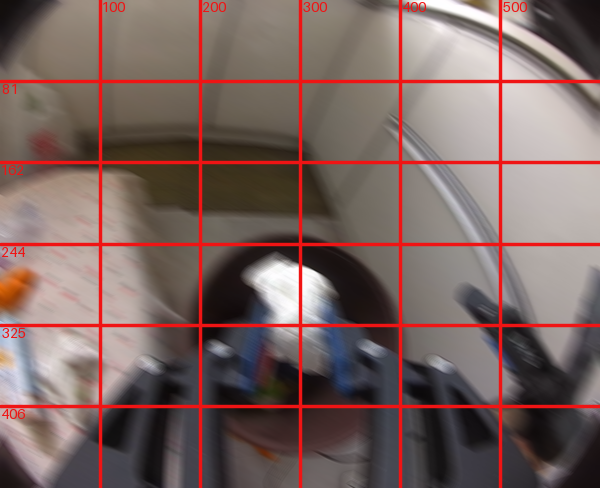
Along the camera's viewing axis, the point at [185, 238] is 545 millimetres out.
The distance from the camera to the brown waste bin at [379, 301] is 289 millimetres.
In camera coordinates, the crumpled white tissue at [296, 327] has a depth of 100 millimetres.
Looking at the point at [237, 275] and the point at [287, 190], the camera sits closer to the point at [237, 275].
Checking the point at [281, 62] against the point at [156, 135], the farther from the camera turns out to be the point at [156, 135].
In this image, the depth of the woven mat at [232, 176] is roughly 726 millimetres.
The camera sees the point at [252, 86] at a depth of 629 millimetres.
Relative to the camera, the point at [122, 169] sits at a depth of 586 millimetres.
